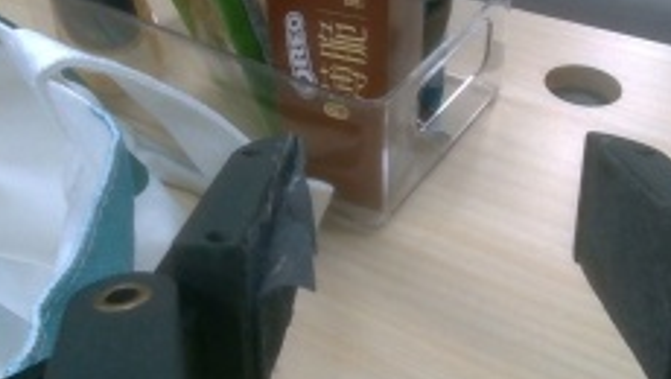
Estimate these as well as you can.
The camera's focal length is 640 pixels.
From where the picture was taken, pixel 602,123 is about 36.7 cm away.
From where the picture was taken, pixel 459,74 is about 35.3 cm away.
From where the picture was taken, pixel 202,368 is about 7.5 cm away.
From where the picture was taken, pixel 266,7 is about 26.1 cm away.
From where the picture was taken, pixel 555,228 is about 30.6 cm away.
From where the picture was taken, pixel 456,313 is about 27.4 cm away.
